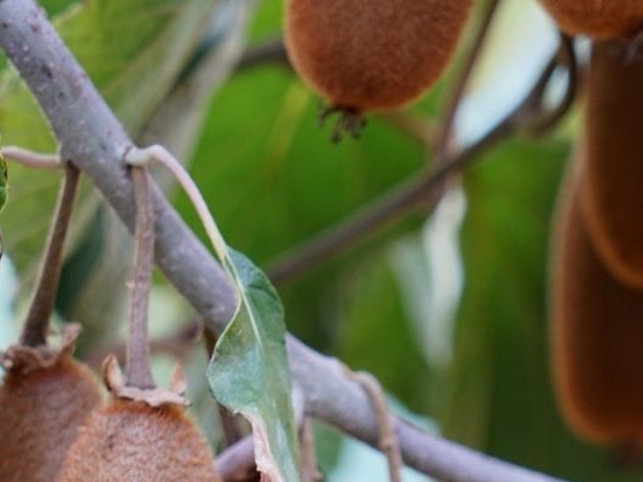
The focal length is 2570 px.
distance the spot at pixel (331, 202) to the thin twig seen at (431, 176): 11.0 centimetres
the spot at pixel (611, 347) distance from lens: 54.7 centimetres
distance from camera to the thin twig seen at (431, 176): 59.5 centimetres
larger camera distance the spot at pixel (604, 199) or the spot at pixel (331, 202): the spot at pixel (331, 202)
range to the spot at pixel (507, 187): 67.7 centimetres
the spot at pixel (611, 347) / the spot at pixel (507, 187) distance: 14.1 centimetres
